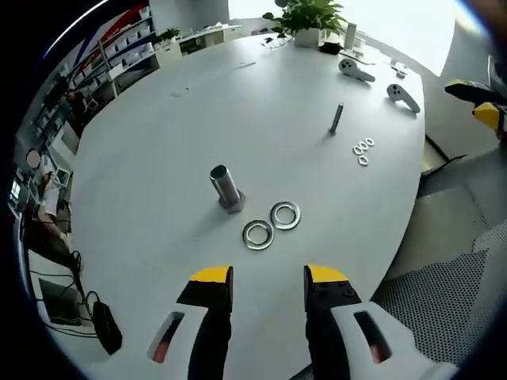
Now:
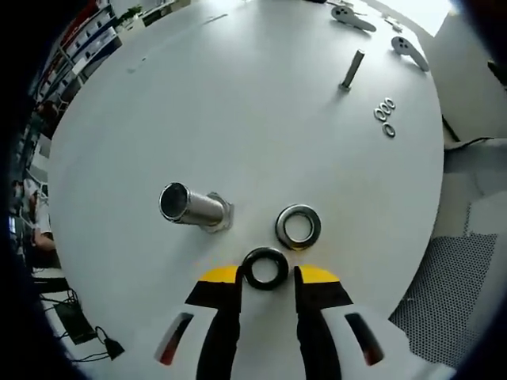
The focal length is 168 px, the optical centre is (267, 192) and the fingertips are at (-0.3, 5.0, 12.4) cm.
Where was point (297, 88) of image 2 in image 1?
[297, 130]
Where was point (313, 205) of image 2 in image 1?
[297, 204]
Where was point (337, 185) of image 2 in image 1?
[315, 194]
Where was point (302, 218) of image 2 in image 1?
[289, 211]
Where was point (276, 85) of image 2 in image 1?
[283, 126]
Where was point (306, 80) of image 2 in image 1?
[305, 124]
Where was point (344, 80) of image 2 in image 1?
[331, 126]
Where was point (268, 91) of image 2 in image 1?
[278, 130]
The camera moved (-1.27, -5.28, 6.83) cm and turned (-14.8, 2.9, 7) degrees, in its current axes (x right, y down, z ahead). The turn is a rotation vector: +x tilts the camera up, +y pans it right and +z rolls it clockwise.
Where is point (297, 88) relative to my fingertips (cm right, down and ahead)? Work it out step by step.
In image 1: (297, 130)
Lens distortion: too large to triangulate
Depth by eye: about 16.1 cm
Right of the camera: about 3.4 cm
Down from the camera: about -11.8 cm
Offset = (right, down, depth) - fingertips = (3.4, -11.8, 16.1) - (-0.3, 5.0, 12.4) = (3.7, -16.8, 3.7) cm
Between the fingers? no
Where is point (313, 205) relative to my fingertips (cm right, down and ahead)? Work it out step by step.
In image 1: (297, 204)
Lens distortion: small
Corrected for the turn = (297, 204) rotated by (14.8, -2.9, -7) degrees = (287, 157)
Disparity in y = 157 - 205 = -48 px
Pixels from centre = 157 - 192 = -35 px
Depth = (focal length * move down - pixels from centre * move ahead) / disparity = (168 * (-5.28) - (-35) * 6.83) / (-48) = (-887.04 - (-239.05)) / (-48) = -647.99 / (-48) = 13.5 cm
Right of the camera = (x - centre x) * depth / focal length = (313 - 267) * 13.5 / 168 = 3.7 cm
Down from the camera = (y - centre y) * depth / focal length = (205 - 192) * 13.5 / 168 = 1.0 cm
Offset = (right, down, depth) - fingertips = (3.7, 1.0, 13.5) - (-0.3, 5.0, 12.4) = (4.0, -4.0, 1.1) cm
Between the fingers? no
